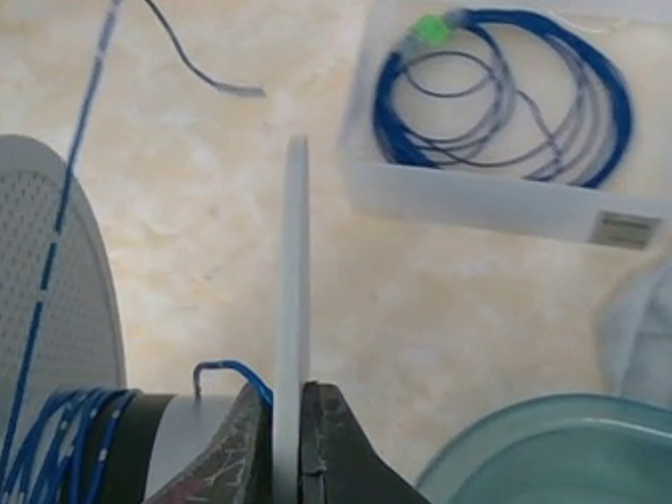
Report the depth value at the point at (228, 301).
[a] 10.8 centimeters
[b] 47.6 centimeters
[c] 22.7 centimeters
[d] 5.2 centimeters
b
The point at (587, 128) — depth?
[a] 48.5 centimeters
[b] 34.5 centimeters
[c] 24.5 centimeters
a
Is the point at (641, 156) further away from the camera than the point at (104, 323)?
[a] Yes
[b] No
a
